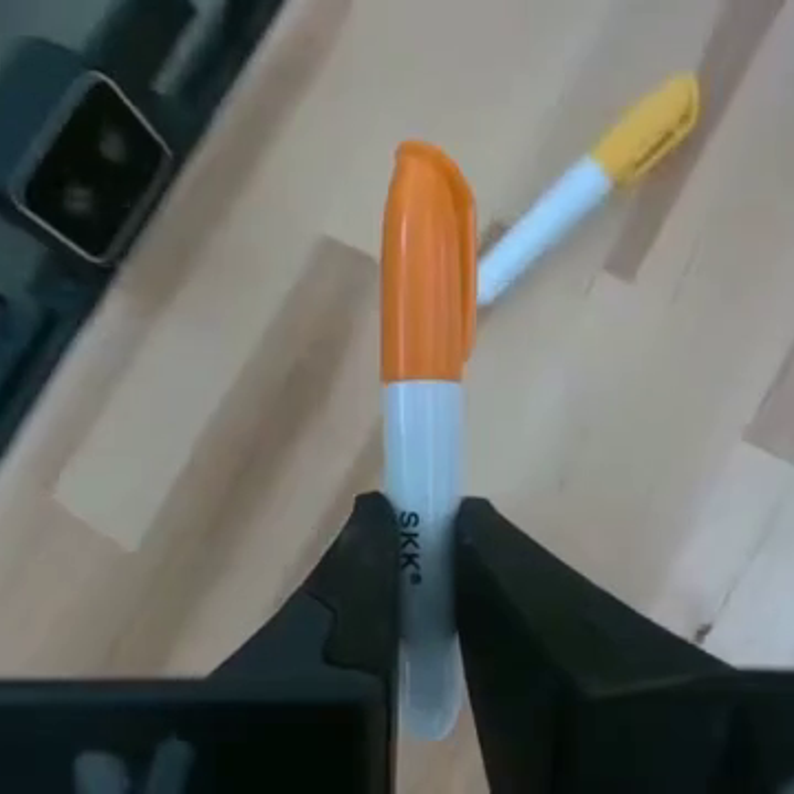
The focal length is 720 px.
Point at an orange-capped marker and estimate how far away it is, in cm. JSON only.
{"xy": [428, 219], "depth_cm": 10.7}
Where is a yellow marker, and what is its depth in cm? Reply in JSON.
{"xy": [649, 133], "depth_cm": 19.6}
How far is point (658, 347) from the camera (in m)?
0.19
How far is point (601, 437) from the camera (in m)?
0.19
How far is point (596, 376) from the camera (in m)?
0.20
